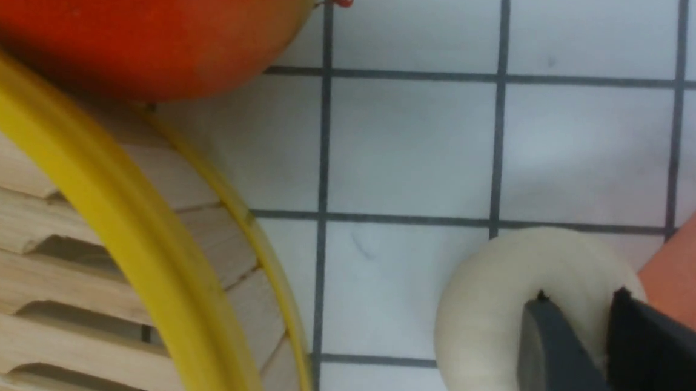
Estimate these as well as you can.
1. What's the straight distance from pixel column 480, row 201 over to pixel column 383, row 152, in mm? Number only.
31
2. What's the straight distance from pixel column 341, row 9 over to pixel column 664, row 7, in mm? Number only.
89
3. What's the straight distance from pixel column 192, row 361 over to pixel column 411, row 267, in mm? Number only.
84
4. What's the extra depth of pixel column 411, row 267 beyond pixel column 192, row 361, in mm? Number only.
72
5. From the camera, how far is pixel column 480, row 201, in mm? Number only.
157
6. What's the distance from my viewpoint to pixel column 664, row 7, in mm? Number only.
149
